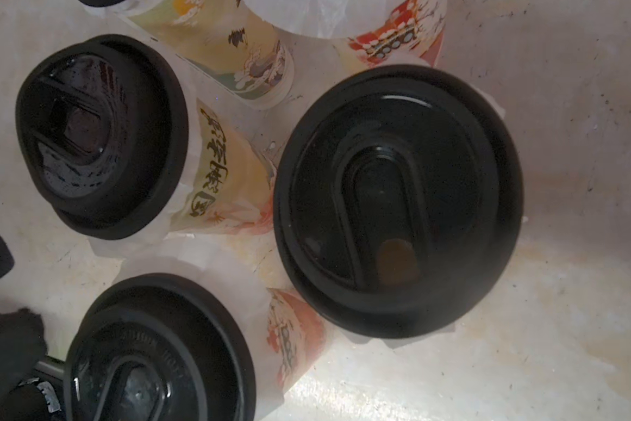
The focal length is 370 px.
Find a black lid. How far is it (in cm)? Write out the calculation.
Location: (100, 101)
Edge pixels: (28, 169), (185, 107)
Size in the image = √((185 - 28)² + (169 - 107)²) = 169 px
Real size ≈ 8.0 cm
Distance from the camera = focal length · real size / size in the image = 370 · 8.0 / 169 = 17.5 cm
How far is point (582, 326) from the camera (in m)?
0.258
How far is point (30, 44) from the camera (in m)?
0.460
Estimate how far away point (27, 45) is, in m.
0.462
